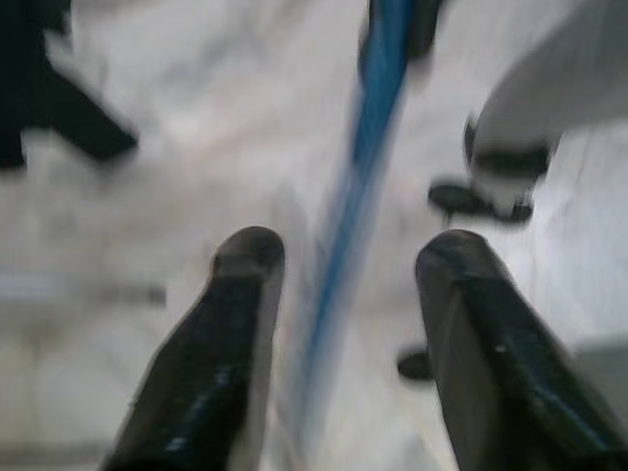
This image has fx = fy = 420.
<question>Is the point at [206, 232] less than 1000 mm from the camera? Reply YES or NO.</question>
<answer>YES</answer>
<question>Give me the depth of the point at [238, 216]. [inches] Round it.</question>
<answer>Somewhere near 33 in.</answer>
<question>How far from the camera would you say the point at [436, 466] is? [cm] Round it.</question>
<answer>Roughly 74 cm.</answer>
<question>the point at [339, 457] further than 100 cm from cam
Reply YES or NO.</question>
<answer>NO</answer>
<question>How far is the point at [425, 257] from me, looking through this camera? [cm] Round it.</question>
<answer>It's 10 cm away.</answer>
